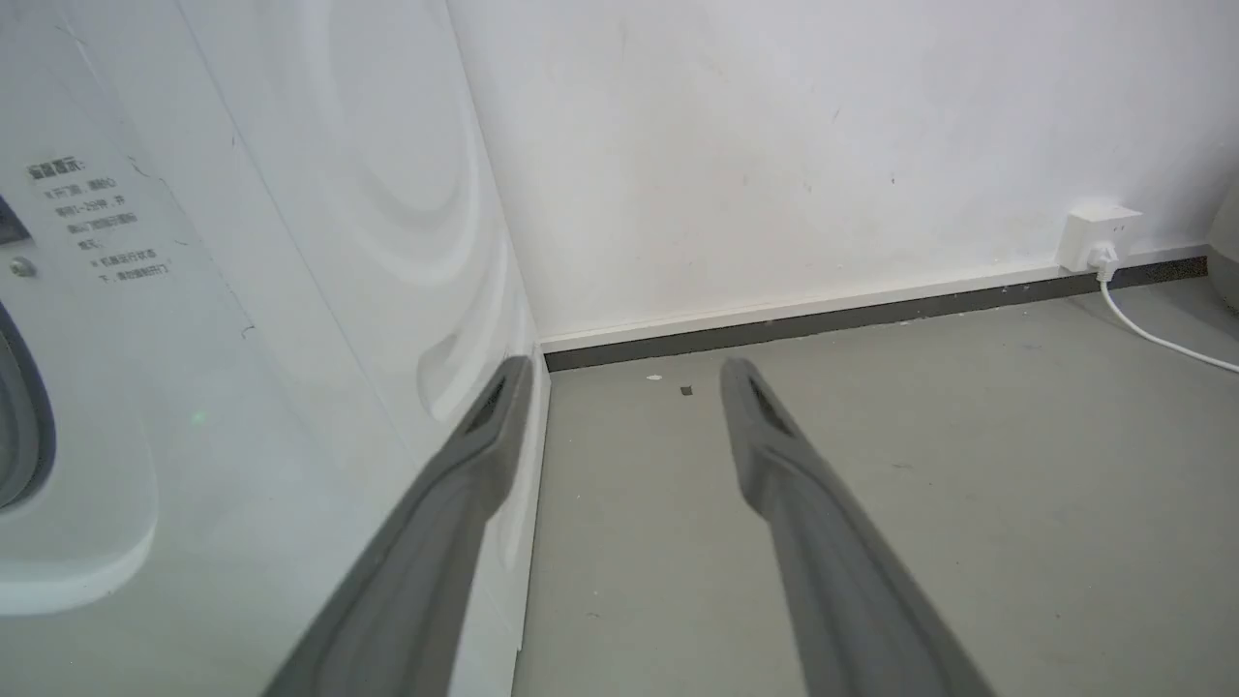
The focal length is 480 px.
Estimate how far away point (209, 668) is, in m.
0.36
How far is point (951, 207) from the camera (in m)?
0.71
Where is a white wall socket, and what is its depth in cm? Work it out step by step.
Location: (1099, 221)
Edge pixels: (1064, 228), (1129, 249)
Span in pixels = √((1129 - 1064)² + (249 - 228)²) = 68 px
Physical span ≈ 9.9 cm
Depth = focal length · physical span / span in pixels = 480 · 9.9 / 68 = 69.9 cm
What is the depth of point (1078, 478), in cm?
52.7
